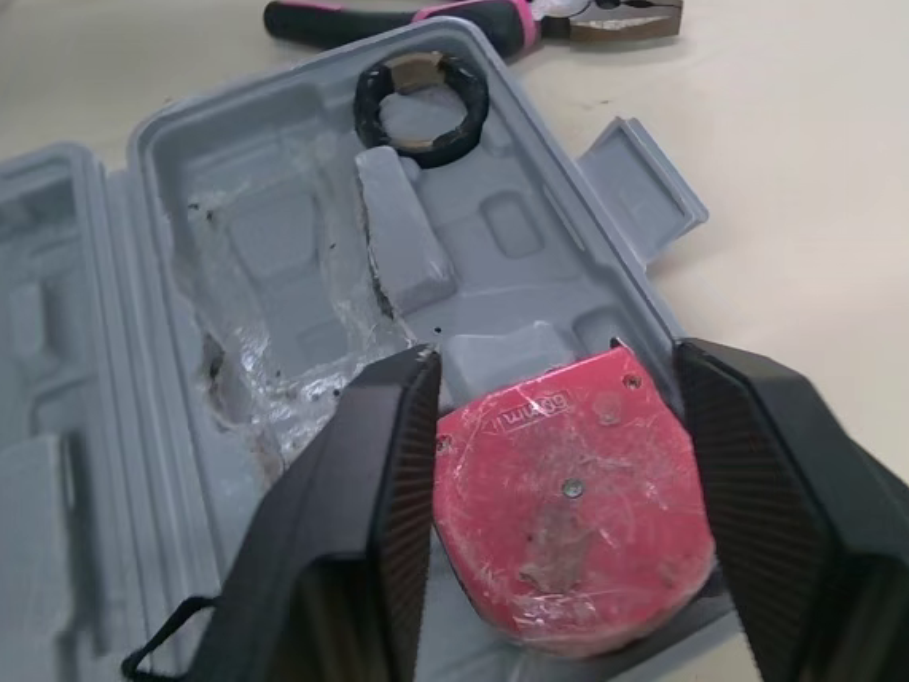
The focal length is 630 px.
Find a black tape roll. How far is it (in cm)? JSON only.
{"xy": [409, 72], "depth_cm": 20.4}
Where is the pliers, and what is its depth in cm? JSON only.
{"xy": [519, 5], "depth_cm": 21.9}
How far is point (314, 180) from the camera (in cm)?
18.9
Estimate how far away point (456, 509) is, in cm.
12.9
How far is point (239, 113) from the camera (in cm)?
20.2
